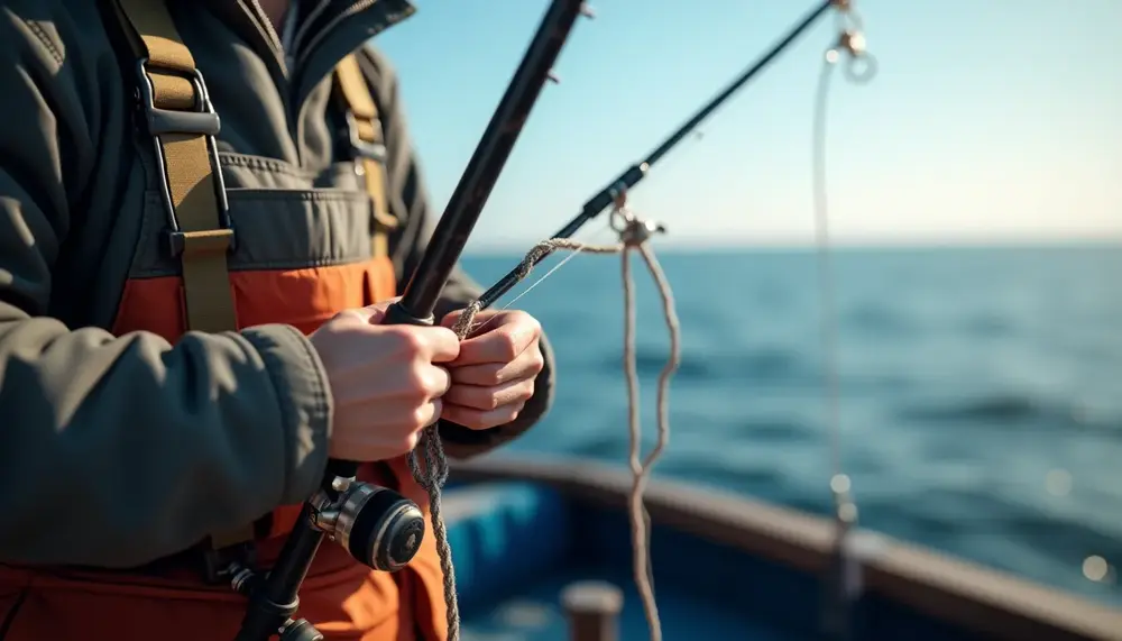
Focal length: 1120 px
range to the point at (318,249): 0.745 metres.
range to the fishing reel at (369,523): 0.661 metres.
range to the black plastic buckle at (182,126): 0.677 metres.
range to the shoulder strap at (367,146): 0.851 metres.
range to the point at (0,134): 0.601 metres.
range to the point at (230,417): 0.577 metres.
